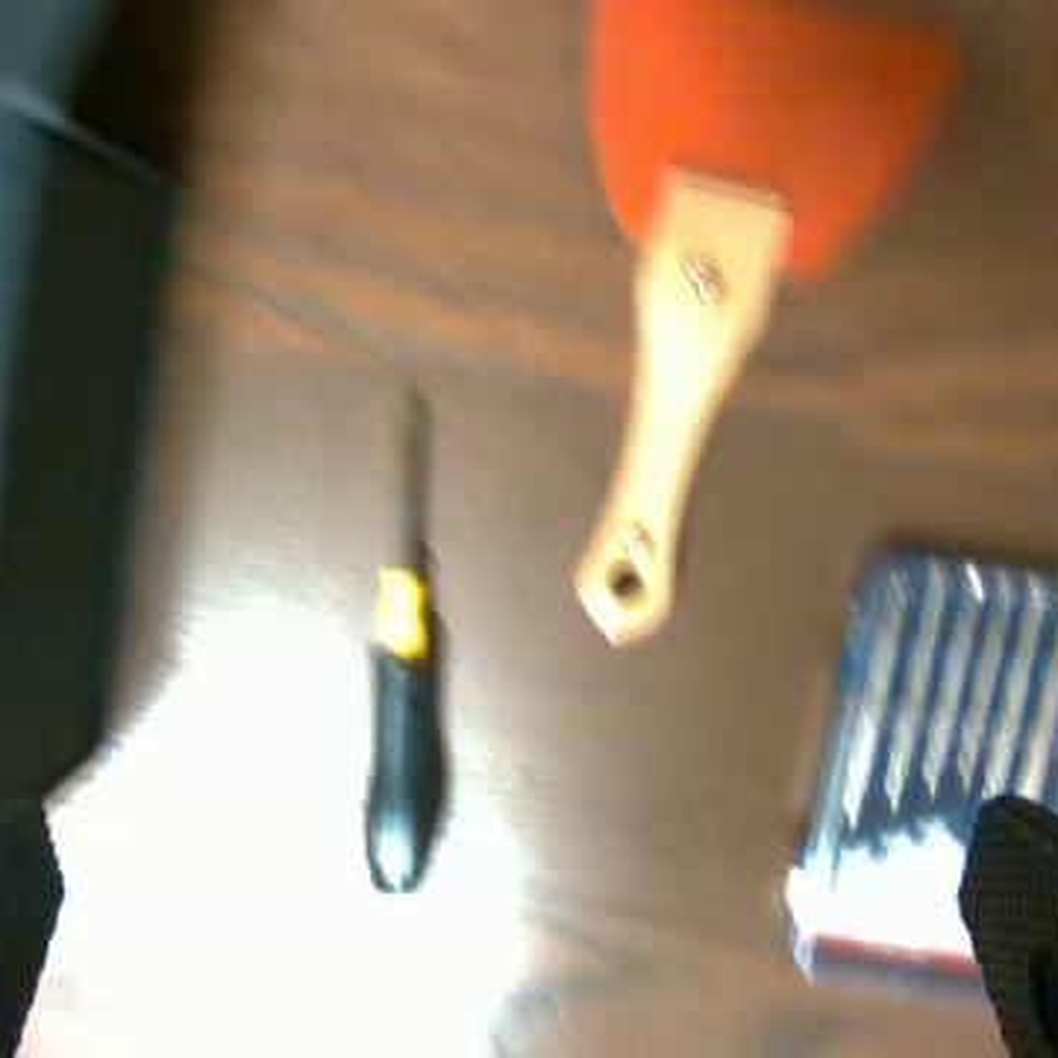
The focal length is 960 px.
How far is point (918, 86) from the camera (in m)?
0.258
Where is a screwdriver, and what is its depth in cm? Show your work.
Pixel: (409, 747)
Edges: (400, 892), (423, 402)
Span in the image = sqrt((423 - 400)^2 + (892 - 402)^2) = 491 px
Actual span ≈ 14.6 cm
Depth = focal length * actual span / span in the image = 960 * 14.6 / 491 = 28.5 cm
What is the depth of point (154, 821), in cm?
30.7
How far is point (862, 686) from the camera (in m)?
0.283
